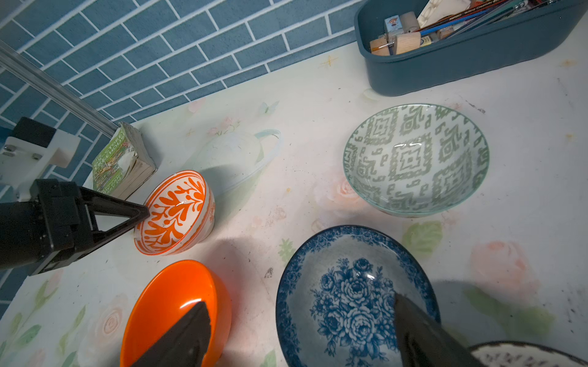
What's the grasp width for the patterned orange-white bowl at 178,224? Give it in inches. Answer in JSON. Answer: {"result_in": 4.6}
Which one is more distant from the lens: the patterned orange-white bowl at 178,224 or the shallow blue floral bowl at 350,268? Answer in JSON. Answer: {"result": "patterned orange-white bowl"}
